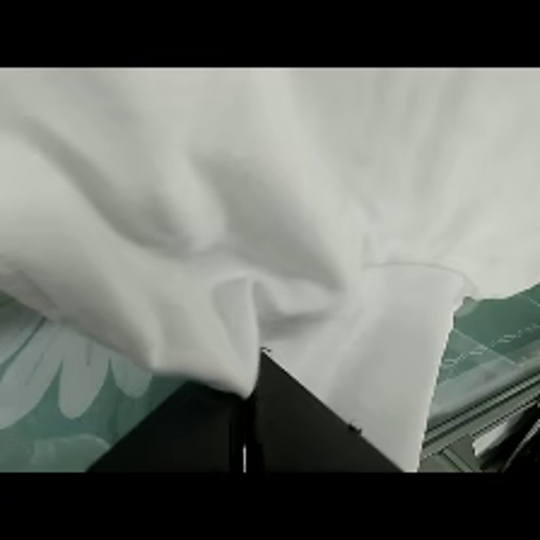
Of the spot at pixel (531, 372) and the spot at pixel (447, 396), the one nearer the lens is the spot at pixel (447, 396).
